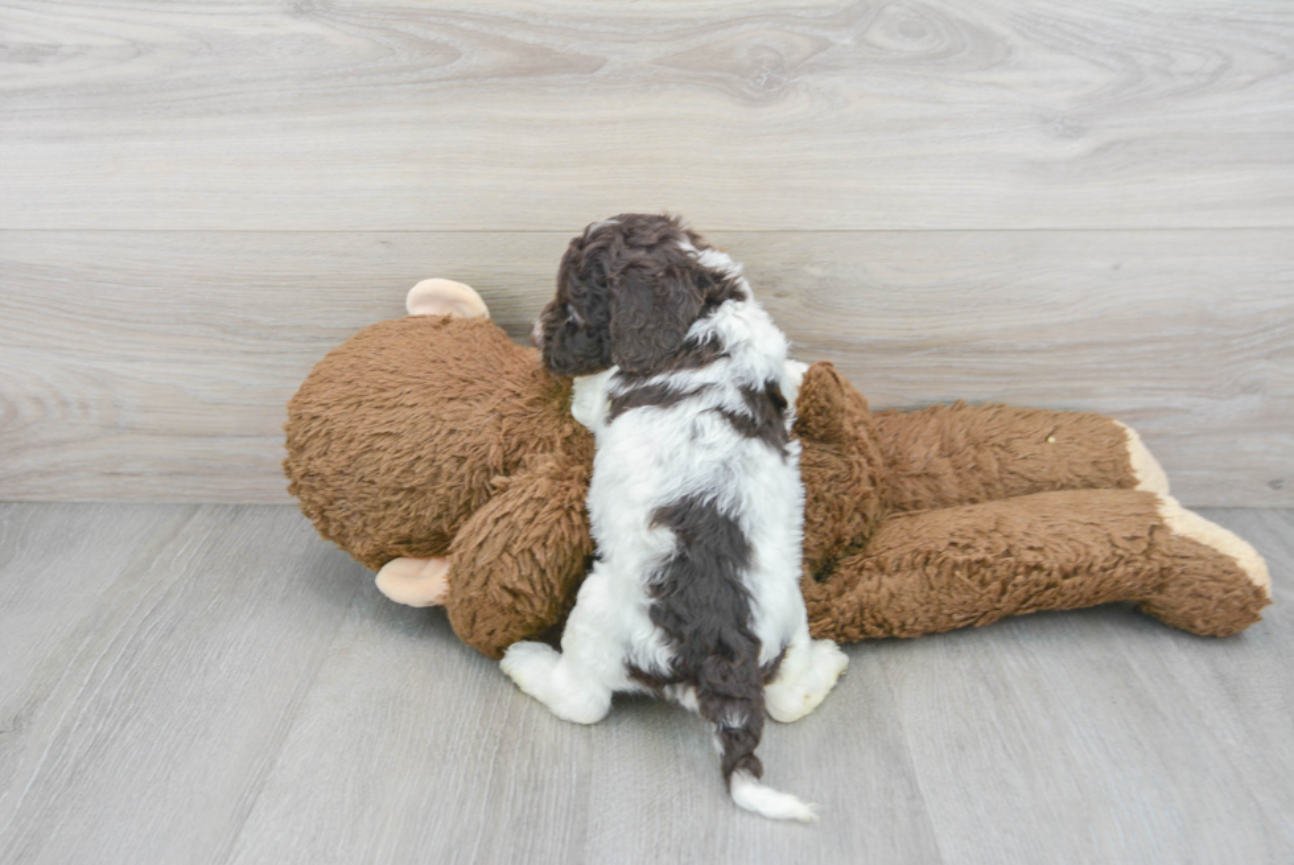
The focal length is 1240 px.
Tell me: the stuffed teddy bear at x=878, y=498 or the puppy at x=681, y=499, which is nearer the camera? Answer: the puppy
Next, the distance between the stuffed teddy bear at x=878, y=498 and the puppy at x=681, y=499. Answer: about 19.6 centimetres
